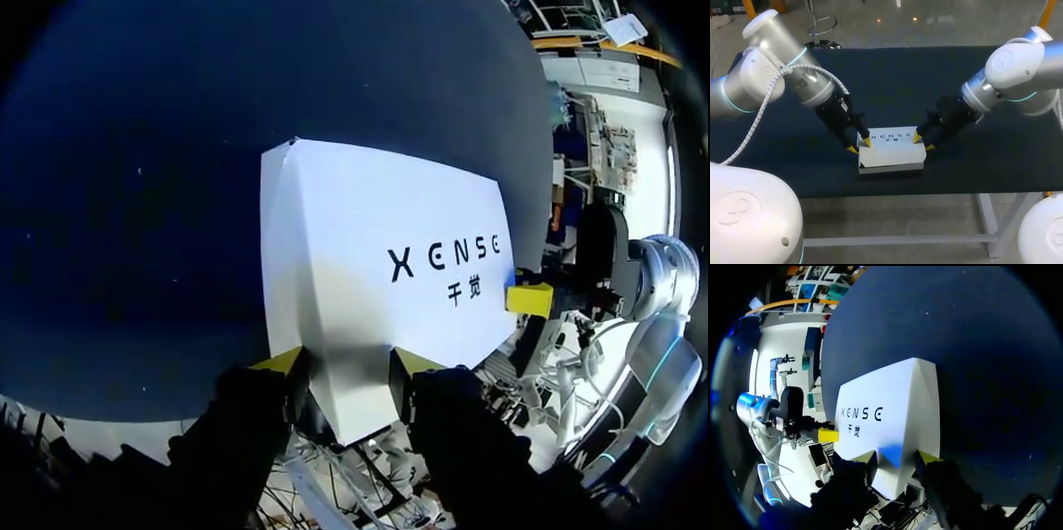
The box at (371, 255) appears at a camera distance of 10.5 centimetres.
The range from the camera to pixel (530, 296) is 15.0 centimetres.
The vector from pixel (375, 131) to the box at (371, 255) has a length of 10.6 centimetres.
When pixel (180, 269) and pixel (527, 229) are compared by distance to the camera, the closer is pixel (180, 269).
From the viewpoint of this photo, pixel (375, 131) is 15.7 centimetres away.
